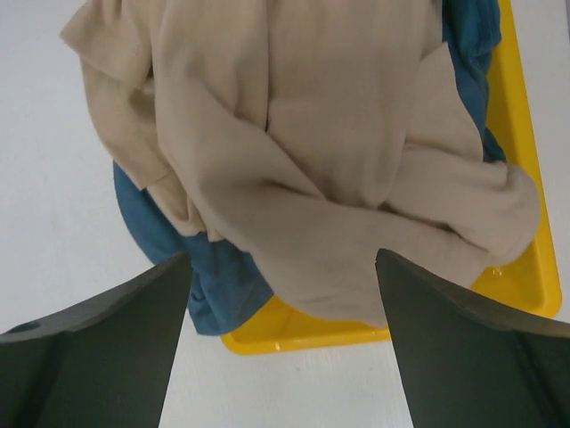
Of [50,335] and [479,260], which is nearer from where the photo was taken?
[50,335]

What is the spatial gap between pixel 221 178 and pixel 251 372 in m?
0.258

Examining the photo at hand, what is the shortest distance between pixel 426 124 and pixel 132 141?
16.5cm

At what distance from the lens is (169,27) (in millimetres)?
147

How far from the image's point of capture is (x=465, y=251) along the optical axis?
0.194 m

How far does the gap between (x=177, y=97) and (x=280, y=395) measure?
0.983 feet

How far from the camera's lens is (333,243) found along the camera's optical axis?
17.3 centimetres

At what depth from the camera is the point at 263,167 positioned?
6.09 inches

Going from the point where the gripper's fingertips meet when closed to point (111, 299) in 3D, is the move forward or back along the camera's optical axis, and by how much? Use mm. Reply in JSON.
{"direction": "back", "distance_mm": 55}

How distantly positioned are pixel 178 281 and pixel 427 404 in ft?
0.306

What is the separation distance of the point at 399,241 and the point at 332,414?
0.230 metres

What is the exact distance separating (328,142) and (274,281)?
7.7 cm

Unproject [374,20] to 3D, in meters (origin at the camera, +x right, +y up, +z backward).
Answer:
(0.041, 0.092, -0.160)

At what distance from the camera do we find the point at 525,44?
0.258 m

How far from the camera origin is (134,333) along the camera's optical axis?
95mm

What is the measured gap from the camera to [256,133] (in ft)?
0.495

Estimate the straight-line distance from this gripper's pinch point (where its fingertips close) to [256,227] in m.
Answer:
0.024

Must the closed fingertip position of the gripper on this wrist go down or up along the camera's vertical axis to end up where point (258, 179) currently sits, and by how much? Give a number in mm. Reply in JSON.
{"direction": "up", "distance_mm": 35}

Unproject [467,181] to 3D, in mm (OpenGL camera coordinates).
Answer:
(97, 20, -185)

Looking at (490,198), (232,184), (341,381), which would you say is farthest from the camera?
(341,381)

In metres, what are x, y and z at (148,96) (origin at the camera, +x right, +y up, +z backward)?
(-0.077, 0.069, -0.194)

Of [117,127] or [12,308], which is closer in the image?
[117,127]

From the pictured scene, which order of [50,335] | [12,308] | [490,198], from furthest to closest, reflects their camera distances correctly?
[12,308], [490,198], [50,335]

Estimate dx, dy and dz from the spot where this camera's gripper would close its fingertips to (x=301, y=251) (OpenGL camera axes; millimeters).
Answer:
(9, 1, -23)

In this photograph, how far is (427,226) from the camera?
188 mm

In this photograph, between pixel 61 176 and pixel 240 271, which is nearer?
pixel 240 271

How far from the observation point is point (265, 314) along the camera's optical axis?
1.006ft
